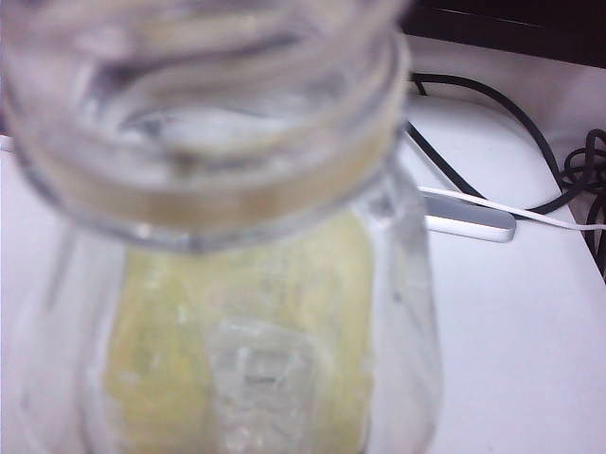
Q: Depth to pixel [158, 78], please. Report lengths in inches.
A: 10.6 in
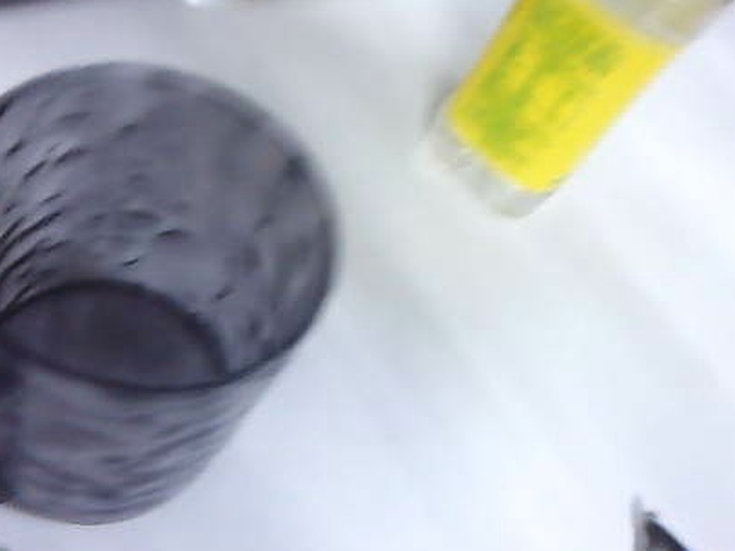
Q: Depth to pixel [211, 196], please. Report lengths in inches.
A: 8.7 in
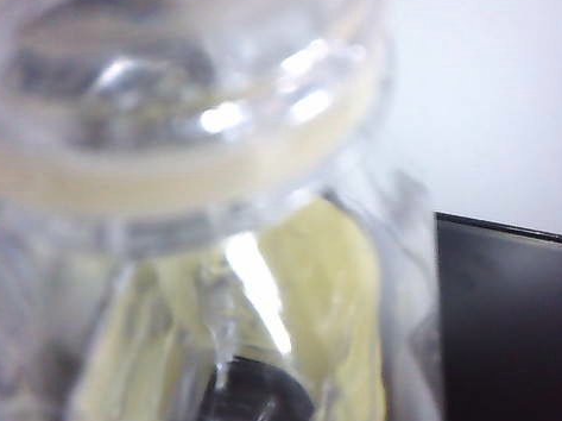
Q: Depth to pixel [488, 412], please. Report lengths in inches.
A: 7.9 in
